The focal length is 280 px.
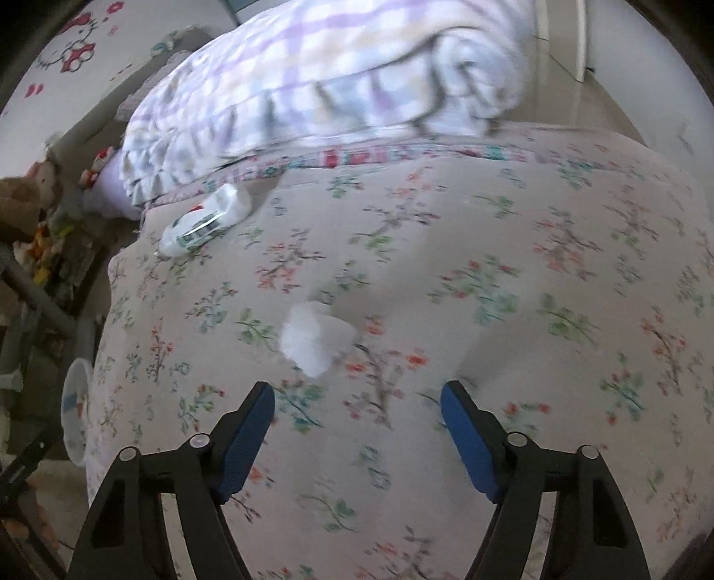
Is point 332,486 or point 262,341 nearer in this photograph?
point 332,486

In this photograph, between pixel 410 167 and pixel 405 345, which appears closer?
pixel 405 345

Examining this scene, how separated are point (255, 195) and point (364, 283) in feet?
0.52

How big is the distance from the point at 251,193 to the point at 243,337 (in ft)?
0.49

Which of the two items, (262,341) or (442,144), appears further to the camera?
(442,144)

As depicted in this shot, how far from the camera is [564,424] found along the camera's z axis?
0.10 meters

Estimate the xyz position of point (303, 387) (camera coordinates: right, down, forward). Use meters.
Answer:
(-0.032, 0.043, 0.153)

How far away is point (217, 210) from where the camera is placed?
0.20 metres

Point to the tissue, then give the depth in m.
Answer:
[313,341], 0.139 m

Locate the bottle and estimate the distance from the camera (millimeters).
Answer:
(208, 219), 207 millimeters

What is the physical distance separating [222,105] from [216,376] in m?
0.25

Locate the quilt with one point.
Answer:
[335, 76]

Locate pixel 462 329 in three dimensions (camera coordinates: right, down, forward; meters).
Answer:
(0.054, 0.009, 0.138)

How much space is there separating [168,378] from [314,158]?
23.7 centimetres

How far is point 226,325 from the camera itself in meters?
0.19

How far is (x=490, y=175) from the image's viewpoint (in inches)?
6.77

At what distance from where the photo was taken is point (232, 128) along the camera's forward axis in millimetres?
195

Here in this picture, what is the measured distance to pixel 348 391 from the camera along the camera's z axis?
14.5 centimetres

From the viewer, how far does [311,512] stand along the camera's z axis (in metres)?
0.12

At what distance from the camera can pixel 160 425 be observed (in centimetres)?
17.0
